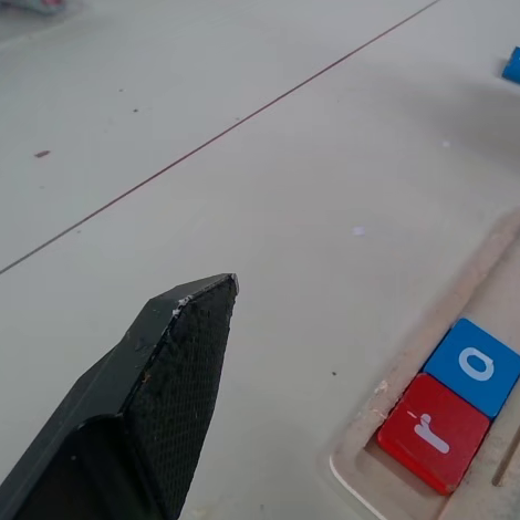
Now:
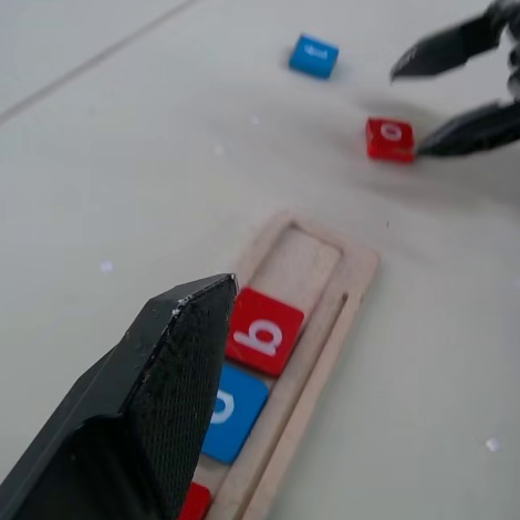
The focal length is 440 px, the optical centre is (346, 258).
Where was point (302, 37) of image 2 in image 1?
[517, 49]
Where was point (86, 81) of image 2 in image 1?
[333, 82]
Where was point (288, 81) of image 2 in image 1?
[506, 90]
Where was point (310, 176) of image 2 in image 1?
out of view
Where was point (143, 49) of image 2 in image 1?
[376, 57]
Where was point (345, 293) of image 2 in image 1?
out of view
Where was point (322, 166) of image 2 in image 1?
out of view
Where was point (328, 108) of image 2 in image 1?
out of view
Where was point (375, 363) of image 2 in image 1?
out of view
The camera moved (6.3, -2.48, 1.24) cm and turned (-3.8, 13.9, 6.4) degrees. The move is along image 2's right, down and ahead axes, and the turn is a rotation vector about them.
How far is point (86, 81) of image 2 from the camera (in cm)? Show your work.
Match in image 1: (333, 82)
Lens distortion: small
With the camera's turn undone = (333, 82) rotated by (3.8, -13.9, -6.4) degrees = (198, 47)
Shift in x = 198 - 86 = 112 px
Pixels from centre = 198 - 346 = -148 px
Depth = (focal length * move right - pixels from centre * move ahead) / shift = (440 * 6.3 - (-148) * 1.24) / 112 = (2772 - (-183.52)) / 112 = 2955.52 / 112 = 26.4 cm
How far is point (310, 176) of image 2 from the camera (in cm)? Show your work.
Match in image 1: out of view, so can't triangulate
Depth by eye ≈ 25.6 cm
